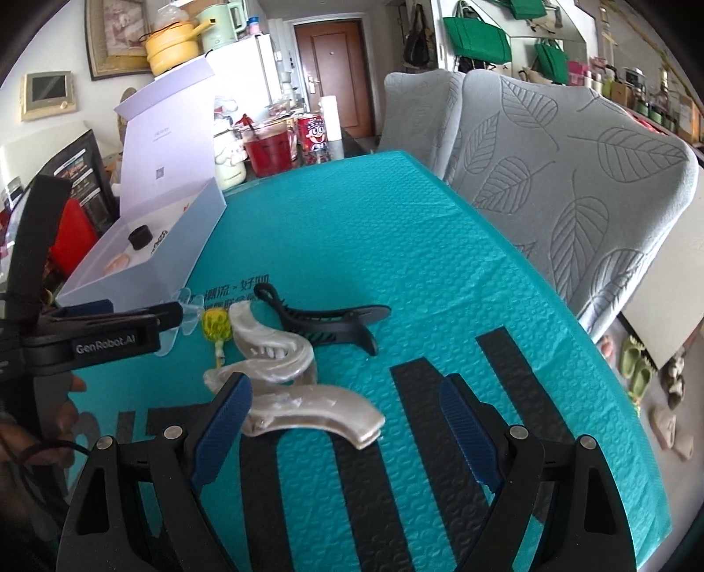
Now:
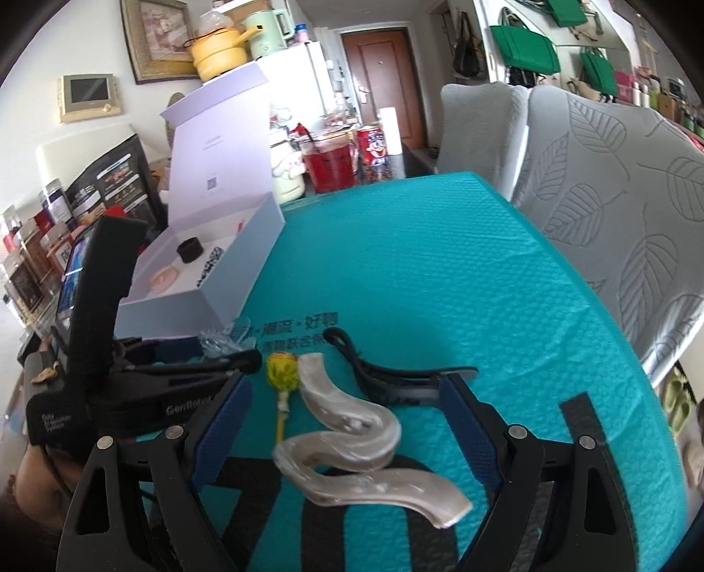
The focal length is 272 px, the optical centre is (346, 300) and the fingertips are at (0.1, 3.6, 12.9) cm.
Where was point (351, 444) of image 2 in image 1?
[271, 367]
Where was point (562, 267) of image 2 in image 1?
[480, 224]
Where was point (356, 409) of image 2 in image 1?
[275, 338]
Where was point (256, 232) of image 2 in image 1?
[199, 213]
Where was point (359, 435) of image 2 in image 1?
[278, 360]
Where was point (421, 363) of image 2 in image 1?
[341, 308]
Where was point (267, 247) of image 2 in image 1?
[209, 227]
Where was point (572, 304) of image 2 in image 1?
[488, 254]
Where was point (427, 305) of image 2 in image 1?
[348, 262]
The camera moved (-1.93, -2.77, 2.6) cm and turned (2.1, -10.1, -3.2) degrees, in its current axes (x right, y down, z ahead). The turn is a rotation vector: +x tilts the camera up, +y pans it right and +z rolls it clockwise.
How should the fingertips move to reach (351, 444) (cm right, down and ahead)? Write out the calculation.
In image 1: (271, 367)
Lens distortion: too large to triangulate
Estimated depth ≈ 11.1 cm
Right of the camera ≈ 0.3 cm
Down from the camera ≈ 6.5 cm
From the fingertips = (right, down, depth) − fingertips = (0.3, 6.5, 11.1) − (0.1, 3.6, 12.9) = (0.2, 2.9, -1.8) cm
Is that point where the fingertips would close? no
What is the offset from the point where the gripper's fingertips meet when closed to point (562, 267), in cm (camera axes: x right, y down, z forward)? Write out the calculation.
In image 1: (480, 224)
Lens distortion: too large to triangulate
Estimated depth ≈ 18.8 cm
Right of the camera ≈ 19.7 cm
Down from the camera ≈ -3.0 cm
From the fingertips = (right, down, depth) − fingertips = (19.7, -3.0, 18.8) − (0.1, 3.6, 12.9) = (19.6, -6.6, 5.9) cm
Is that point where the fingertips would close? no
